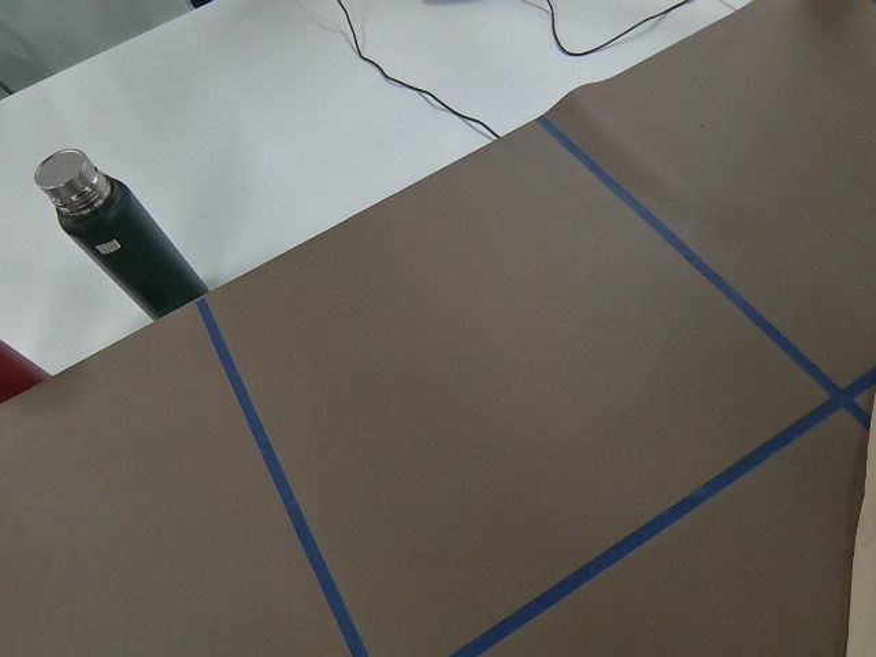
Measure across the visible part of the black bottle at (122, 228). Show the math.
Real size ≈ 6.6 cm
Edge pixels: (93, 258), (143, 208)
Size in pixels = √((143 − 93)² + (258 − 208)²) = 71 px
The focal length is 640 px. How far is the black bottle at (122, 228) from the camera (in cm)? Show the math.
Distance from the camera = focal length × real size ÷ size in pixels = 640 × 6.6 ÷ 71 = 59.5 cm
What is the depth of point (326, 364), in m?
0.56
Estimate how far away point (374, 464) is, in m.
0.51
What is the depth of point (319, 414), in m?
0.54
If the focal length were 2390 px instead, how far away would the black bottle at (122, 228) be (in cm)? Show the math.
Distance from the camera = focal length × real size ÷ size in pixels = 2390 × 6.6 ÷ 71 = 222.2 cm
